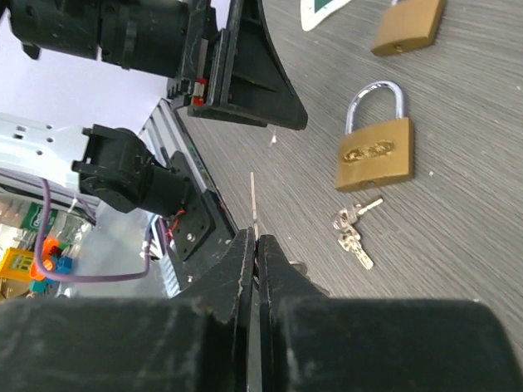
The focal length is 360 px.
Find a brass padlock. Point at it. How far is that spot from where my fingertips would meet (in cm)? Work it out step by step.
Where the fingertips would meet: at (256, 241), depth ≈ 14.9 cm
Brass padlock: at (374, 153), depth ≈ 29.0 cm
Ahead = object depth - fingertip depth = 29.0 - 14.9 = 14.1 cm
Right of the fingertips ≈ 9.3 cm
Down from the fingertips ≈ -5.5 cm
Straight-line distance = √(ahead² + right² + down²) = √(14.1² + 9.3² + (-5.5)²) = 17.8 cm
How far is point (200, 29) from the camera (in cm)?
25.0
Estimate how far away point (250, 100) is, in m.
0.260
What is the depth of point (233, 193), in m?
0.444
